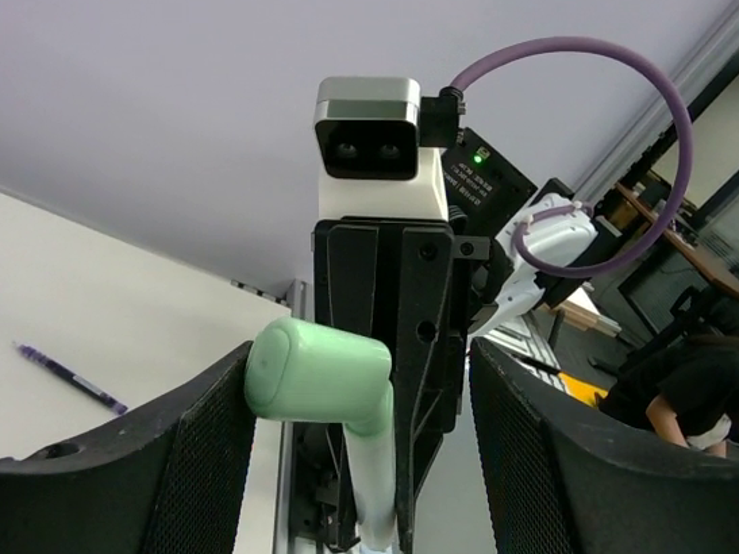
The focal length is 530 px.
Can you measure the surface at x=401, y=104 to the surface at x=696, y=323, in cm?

395.5 centimetres

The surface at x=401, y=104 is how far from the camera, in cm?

20.5 centimetres

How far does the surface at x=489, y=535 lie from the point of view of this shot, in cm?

63.8 centimetres

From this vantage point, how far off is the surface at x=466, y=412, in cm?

80.7 centimetres

